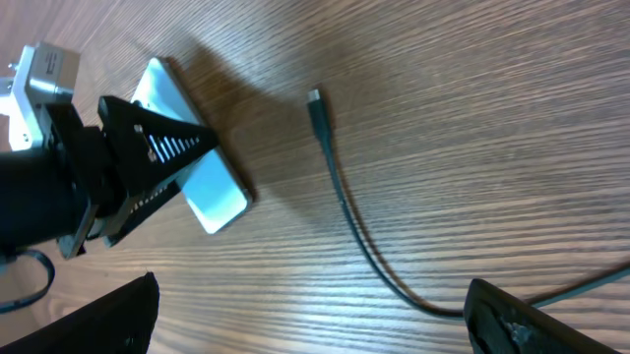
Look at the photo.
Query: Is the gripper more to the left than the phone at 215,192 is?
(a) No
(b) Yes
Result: (a) No
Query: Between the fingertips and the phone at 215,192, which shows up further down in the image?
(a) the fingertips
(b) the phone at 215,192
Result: (a) the fingertips
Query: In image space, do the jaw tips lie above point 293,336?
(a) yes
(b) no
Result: (a) yes
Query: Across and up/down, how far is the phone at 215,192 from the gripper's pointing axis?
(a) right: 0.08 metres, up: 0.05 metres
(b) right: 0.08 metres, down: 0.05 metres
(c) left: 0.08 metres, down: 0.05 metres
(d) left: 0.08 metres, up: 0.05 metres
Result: (c) left: 0.08 metres, down: 0.05 metres
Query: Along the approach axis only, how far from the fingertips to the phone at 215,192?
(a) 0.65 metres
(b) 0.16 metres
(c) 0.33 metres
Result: (b) 0.16 metres
